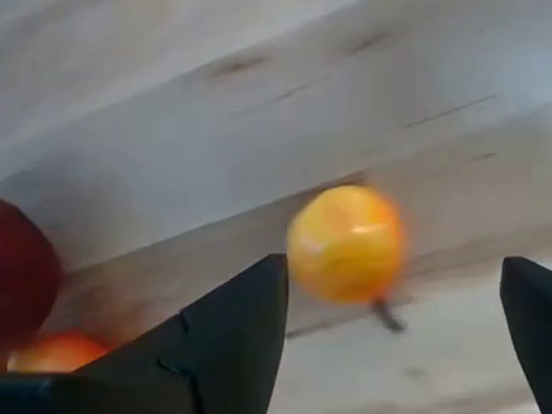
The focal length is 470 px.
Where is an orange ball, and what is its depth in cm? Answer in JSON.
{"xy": [347, 244], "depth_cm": 12.1}
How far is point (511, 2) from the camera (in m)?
0.125
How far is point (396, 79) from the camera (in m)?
0.132
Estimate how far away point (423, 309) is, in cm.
14.6
